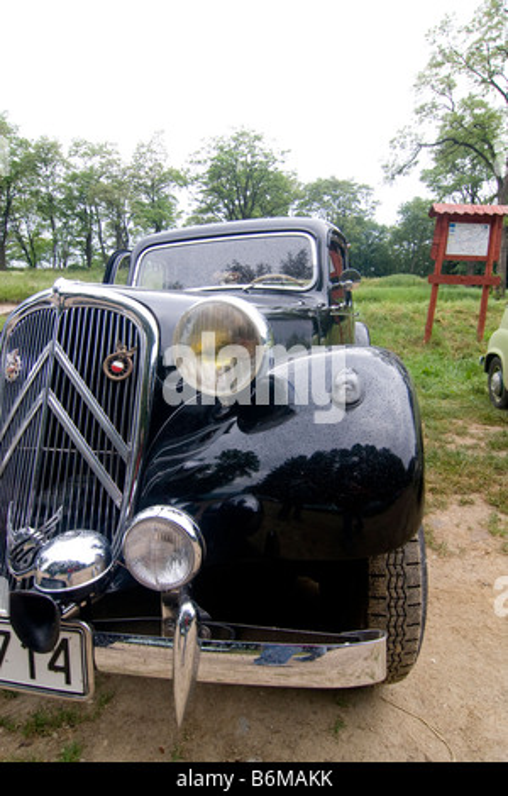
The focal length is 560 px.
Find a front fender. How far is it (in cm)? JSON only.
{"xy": [300, 464], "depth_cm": 139.4}
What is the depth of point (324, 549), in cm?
135.9
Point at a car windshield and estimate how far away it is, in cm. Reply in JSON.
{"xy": [231, 263], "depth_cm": 288.4}
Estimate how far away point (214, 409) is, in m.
1.59
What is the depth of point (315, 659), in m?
1.33
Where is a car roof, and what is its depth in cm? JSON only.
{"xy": [237, 229], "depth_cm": 292.7}
